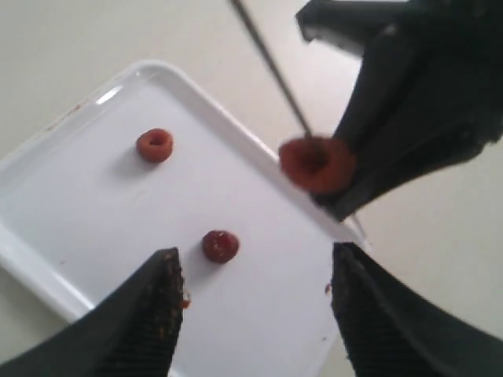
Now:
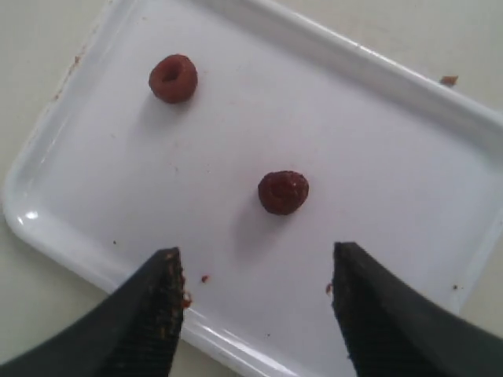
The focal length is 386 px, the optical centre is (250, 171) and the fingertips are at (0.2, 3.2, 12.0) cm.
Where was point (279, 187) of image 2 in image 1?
[222, 240]
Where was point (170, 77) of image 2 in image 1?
[155, 142]
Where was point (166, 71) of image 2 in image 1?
[154, 138]
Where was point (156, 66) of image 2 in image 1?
[146, 131]
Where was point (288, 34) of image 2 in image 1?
[237, 138]
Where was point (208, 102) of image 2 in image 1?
[174, 168]
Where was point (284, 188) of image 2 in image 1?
[226, 242]
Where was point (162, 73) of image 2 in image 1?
[151, 138]
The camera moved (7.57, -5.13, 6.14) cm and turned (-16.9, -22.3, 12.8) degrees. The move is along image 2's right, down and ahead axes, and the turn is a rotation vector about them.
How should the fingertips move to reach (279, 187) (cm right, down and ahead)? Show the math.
Match in image 1: (222, 240)
Lens distortion: small
With the camera's turn undone = (222, 240) rotated by (16.9, 22.3, -12.8) degrees = (380, 112)
Parallax in x = 380 - 279 = 101 px
Pixels from centre = 380 - 250 = 130 px
Depth = (focal length · move right - pixels from centre · move ahead) / parallax = (386 · 7.57 - 130 · 6.14) / 101 = (2922.02 - 798.2) / 101 = 2123.82 / 101 = 21.0 cm
Right of the camera = (x - centre x) · depth / focal length = (279 - 250) · 21.0 / 386 = 1.6 cm
Down from the camera = (y - centre y) · depth / focal length = (187 - 171) · 21.0 / 386 = 0.9 cm
From the fingertips = (right, down, depth) - fingertips = (1.6, 0.9, 21.0) - (0.2, 3.2, 12.0) = (1.4, -2.3, 9.0) cm
Would the fingertips close on that exact spot? no
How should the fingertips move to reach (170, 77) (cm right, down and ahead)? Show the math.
Match in image 1: (155, 142)
Lens distortion: small
With the camera's turn undone = (155, 142) rotated by (16.9, 22.3, -12.8) degrees = (289, 29)
Parallax in x = 289 - 170 = 119 px
Pixels from centre = 289 - 250 = 39 px
Depth = (focal length · move right - pixels from centre · move ahead) / parallax = (386 · 7.57 - 39 · 6.14) / 119 = (2922.02 - 239.46) / 119 = 2682.56 / 119 = 22.5 cm
Right of the camera = (x - centre x) · depth / focal length = (170 - 250) · 22.5 / 386 = -4.7 cm
Down from the camera = (y - centre y) · depth / focal length = (77 - 171) · 22.5 / 386 = -5.5 cm
From the fingertips = (right, down, depth) - fingertips = (-4.7, -5.5, 22.5) - (0.2, 3.2, 12.0) = (-4.9, -8.7, 10.5) cm
Would the fingertips close on that exact spot? no
